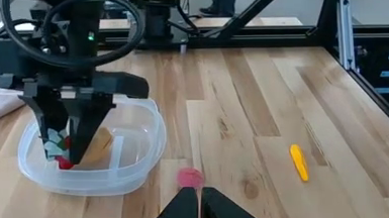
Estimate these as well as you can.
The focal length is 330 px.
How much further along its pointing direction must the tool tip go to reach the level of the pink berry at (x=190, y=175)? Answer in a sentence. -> Along the gripper's pointing direction, the pink berry at (x=190, y=175) lies ahead of the fingertips by 27.8 centimetres.
